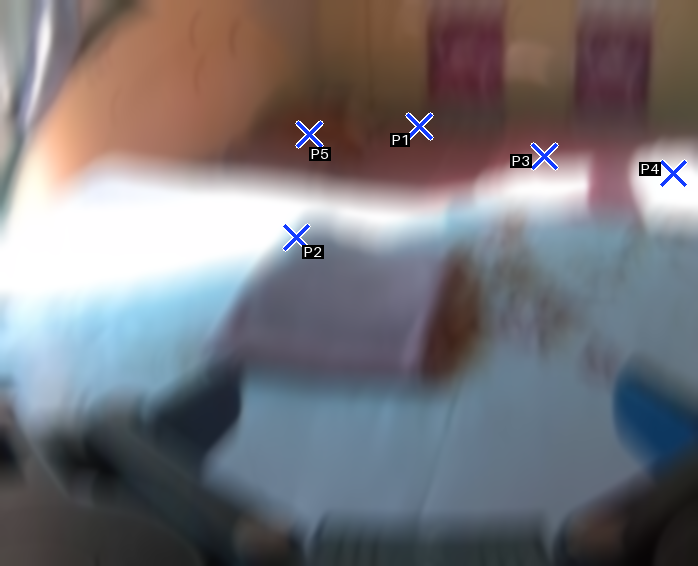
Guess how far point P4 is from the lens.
1.57 metres
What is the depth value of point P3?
1.89 metres
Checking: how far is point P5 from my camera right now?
2.11 metres
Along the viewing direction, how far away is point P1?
2.91 metres
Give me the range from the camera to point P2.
0.74 metres
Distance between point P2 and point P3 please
1.43 metres
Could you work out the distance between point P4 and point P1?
1.57 metres
